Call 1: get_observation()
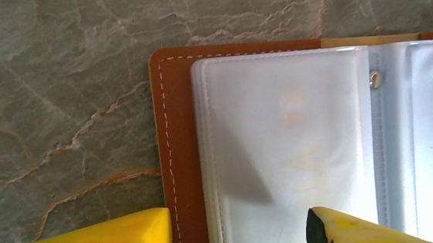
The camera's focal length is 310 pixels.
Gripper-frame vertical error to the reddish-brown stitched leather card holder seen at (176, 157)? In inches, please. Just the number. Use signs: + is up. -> +0.7
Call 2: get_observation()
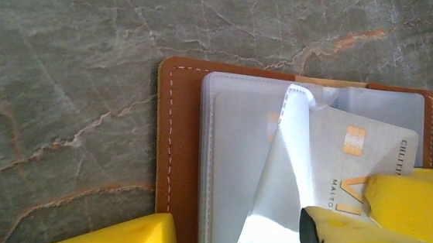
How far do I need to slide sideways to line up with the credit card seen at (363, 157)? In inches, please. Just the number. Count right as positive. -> +2.0
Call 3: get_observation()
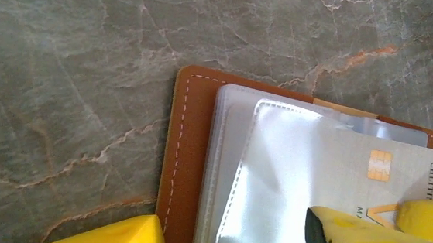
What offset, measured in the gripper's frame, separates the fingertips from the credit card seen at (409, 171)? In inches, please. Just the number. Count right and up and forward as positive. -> +2.6, +0.1, +1.0
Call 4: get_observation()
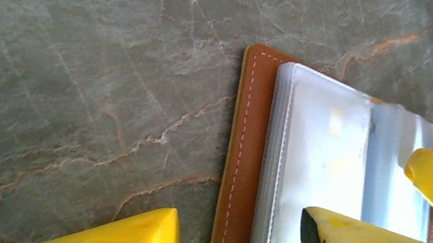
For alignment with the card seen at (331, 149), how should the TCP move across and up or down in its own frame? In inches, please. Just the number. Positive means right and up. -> +1.5, +0.3
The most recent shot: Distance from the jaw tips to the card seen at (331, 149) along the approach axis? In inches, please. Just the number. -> 1.3
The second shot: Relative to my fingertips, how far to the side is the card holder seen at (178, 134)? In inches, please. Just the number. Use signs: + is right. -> -0.7
